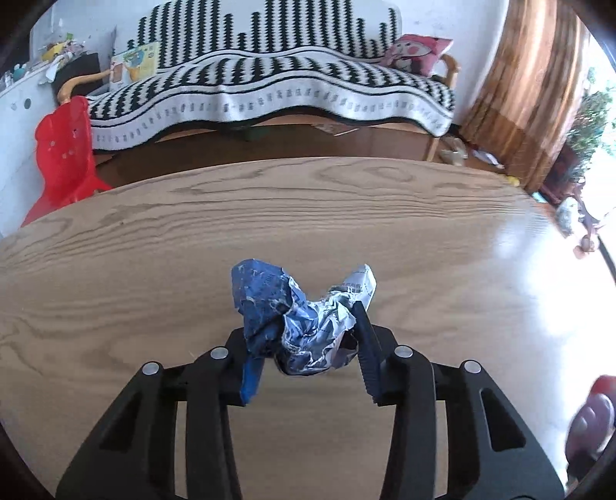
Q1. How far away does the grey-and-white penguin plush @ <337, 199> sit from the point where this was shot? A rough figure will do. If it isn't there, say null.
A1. null

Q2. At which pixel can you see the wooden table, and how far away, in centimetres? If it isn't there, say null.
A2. <346, 200>, 22 cm

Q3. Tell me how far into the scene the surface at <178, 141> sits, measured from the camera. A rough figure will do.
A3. 82 cm.

